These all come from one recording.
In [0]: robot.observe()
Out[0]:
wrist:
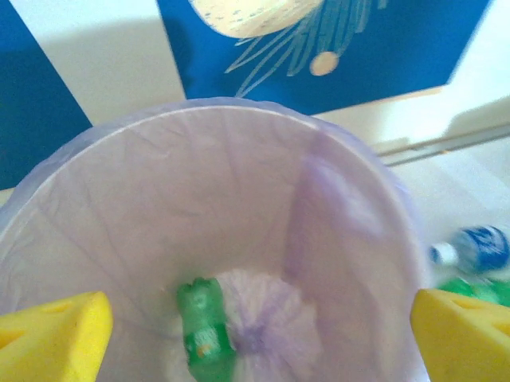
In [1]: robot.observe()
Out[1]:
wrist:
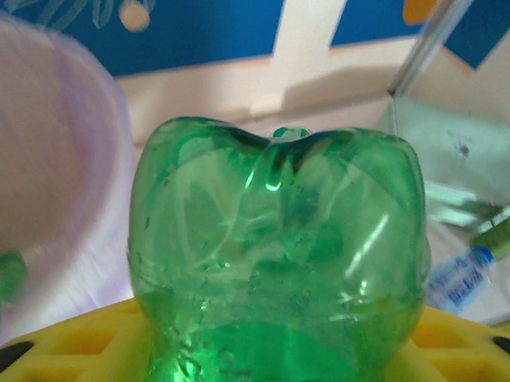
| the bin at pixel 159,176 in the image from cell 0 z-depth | 11.7 inches |
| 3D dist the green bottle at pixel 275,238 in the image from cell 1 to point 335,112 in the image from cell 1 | 26.8 inches |
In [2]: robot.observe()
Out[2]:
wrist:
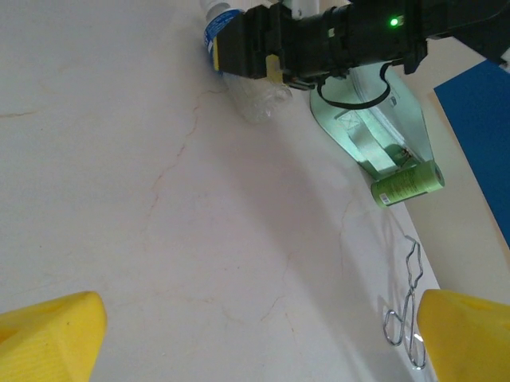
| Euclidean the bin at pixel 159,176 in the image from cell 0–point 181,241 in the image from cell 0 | 4.3 inches |
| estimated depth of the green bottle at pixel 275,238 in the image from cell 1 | 2.7 inches |
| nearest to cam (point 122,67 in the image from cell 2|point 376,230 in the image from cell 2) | Point 122,67 in the image from cell 2 |
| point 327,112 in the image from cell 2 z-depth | 19.8 inches |
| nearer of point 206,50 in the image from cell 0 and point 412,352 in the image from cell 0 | Point 412,352 in the image from cell 0 |
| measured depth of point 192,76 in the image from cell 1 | 20.2 inches |
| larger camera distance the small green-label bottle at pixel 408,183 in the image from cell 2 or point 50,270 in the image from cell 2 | The small green-label bottle at pixel 408,183 in the image from cell 2 |
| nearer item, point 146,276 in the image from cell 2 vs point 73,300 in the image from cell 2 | Point 73,300 in the image from cell 2 |
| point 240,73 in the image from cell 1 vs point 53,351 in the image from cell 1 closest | Point 53,351 in the image from cell 1 |
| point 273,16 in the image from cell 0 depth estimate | 13.7 inches |
